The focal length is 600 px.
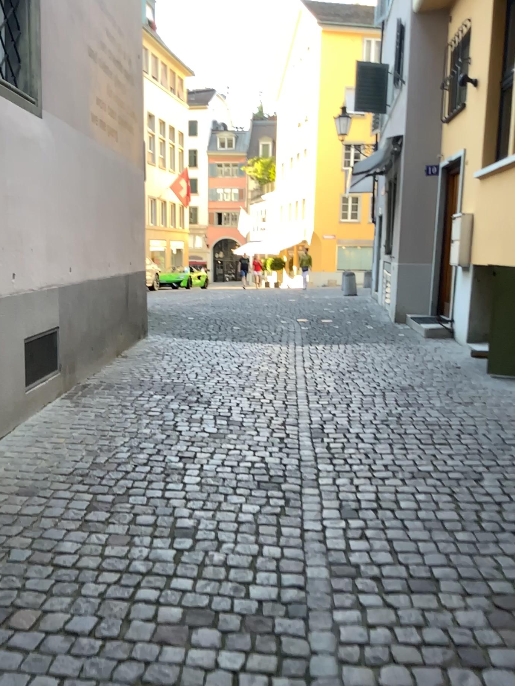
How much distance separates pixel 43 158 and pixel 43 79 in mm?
549

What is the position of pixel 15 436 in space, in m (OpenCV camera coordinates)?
(-1.57, 0.60, 3.89)

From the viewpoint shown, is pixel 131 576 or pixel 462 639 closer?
pixel 462 639

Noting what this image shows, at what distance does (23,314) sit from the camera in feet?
13.1

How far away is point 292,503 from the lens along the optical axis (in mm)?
3064

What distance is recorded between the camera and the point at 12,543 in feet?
8.23

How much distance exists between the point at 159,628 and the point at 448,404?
11.4 ft

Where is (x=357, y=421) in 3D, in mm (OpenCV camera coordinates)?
(748, 588, 4496)

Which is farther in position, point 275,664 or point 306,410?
point 306,410

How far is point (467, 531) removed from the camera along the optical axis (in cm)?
275

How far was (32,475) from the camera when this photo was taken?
3.24 m

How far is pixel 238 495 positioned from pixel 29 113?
2779 millimetres

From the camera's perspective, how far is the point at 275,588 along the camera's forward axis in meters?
2.30

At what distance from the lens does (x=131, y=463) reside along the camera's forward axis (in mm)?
3497

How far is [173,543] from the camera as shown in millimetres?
2597

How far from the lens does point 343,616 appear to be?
2.13 m

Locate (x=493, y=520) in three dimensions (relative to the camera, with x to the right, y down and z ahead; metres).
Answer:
(1.11, 0.84, 2.85)

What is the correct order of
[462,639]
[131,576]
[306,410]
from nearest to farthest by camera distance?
[462,639]
[131,576]
[306,410]

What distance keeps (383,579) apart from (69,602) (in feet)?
3.87

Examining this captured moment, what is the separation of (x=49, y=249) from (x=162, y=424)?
5.02 feet

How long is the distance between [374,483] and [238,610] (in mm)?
1404

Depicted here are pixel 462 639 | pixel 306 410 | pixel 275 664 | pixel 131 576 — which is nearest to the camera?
pixel 275 664
